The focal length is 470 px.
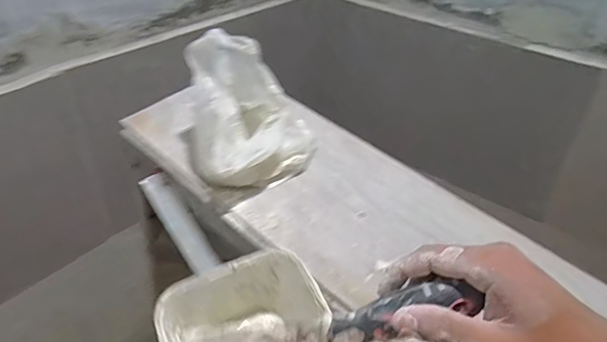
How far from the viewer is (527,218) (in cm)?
131.2

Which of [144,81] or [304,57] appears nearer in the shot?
[144,81]

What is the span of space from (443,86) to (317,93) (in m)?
0.51

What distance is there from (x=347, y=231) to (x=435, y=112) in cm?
101.0

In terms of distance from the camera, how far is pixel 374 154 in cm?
59.3

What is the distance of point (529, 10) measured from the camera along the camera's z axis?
1.07m

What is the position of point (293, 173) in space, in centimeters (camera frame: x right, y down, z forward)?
(-1.2, 0.3, 56.2)

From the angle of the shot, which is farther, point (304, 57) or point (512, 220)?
point (304, 57)

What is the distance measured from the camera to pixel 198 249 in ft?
1.93

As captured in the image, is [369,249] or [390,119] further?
[390,119]

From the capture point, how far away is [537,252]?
50.6cm

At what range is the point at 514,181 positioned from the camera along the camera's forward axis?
1.28m

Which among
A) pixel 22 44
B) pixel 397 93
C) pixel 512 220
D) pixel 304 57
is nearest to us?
pixel 22 44

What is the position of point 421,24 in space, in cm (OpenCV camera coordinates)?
(32.3, -40.2, 128.4)

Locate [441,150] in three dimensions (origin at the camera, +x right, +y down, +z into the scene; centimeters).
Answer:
(42.9, -6.3, 145.8)

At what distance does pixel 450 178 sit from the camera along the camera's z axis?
1465mm

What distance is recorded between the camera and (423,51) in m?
1.33

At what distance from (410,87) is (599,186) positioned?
0.58 meters

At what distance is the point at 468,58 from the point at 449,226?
2.693 ft

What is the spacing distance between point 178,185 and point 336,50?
1113 millimetres

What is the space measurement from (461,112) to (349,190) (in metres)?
0.89

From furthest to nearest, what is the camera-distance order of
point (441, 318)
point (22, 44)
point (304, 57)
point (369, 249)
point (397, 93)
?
point (304, 57) → point (397, 93) → point (22, 44) → point (369, 249) → point (441, 318)

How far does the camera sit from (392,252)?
49.0 centimetres
